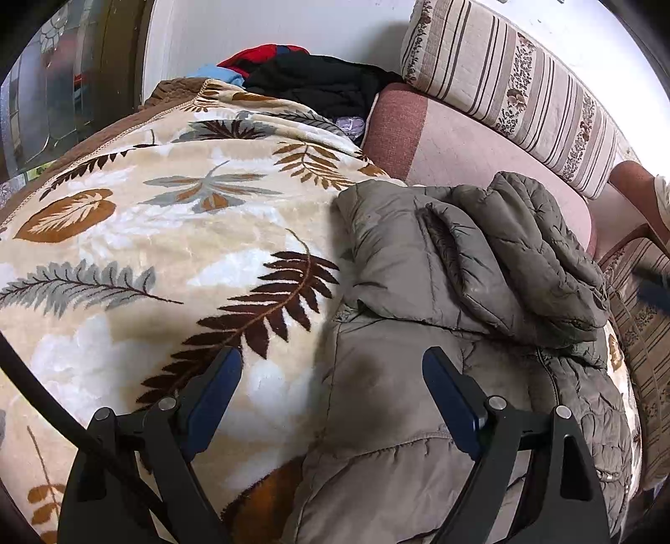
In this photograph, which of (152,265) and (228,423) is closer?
(228,423)

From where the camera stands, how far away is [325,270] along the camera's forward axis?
0.233 metres

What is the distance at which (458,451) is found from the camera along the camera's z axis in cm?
12.4

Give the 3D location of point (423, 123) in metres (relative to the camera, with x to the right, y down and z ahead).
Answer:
(0.186, -0.321, 0.434)

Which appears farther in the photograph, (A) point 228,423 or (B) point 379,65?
(B) point 379,65

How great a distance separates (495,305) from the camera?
0.579ft

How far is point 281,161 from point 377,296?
0.283 m

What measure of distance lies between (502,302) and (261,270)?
0.203 m

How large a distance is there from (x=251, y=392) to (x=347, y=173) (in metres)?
0.367

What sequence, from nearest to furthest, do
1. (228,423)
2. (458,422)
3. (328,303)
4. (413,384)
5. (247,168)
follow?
1. (458,422)
2. (228,423)
3. (413,384)
4. (328,303)
5. (247,168)

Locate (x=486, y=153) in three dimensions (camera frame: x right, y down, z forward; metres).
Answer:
(0.336, -0.276, 0.440)

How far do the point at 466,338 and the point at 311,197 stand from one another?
0.769 feet

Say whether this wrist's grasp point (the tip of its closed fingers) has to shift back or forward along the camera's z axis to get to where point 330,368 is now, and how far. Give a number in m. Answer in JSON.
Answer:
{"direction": "forward", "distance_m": 0.026}

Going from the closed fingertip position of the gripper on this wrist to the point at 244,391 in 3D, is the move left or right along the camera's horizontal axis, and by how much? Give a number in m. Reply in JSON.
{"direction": "left", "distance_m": 0.055}

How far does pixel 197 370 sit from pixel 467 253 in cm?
21.6

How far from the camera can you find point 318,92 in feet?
1.550

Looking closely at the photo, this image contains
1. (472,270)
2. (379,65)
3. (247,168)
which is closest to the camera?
(472,270)

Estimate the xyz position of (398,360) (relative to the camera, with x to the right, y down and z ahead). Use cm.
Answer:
(4.3, 5.3, 16.0)

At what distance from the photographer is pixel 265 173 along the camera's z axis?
329mm

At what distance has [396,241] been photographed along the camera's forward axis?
0.205 metres

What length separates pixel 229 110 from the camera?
407 mm

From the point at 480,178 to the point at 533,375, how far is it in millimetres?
433

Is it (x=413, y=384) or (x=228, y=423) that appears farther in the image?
(x=413, y=384)

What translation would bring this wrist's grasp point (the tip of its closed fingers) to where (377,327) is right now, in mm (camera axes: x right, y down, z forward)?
(31, -2, 46)

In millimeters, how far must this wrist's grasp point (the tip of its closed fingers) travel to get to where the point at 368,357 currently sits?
38

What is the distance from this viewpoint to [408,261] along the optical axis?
19.4cm

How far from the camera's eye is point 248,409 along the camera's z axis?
138 millimetres
